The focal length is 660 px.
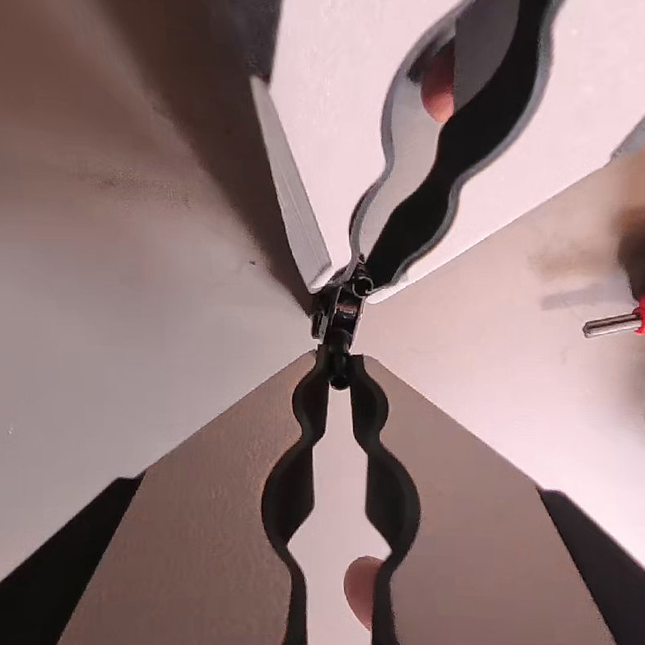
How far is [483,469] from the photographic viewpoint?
95 mm

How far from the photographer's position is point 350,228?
0.131 m

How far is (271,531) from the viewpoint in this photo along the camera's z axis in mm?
85

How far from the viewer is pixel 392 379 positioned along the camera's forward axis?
119 millimetres

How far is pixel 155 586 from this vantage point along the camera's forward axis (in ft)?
0.248

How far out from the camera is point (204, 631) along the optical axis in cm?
6.9
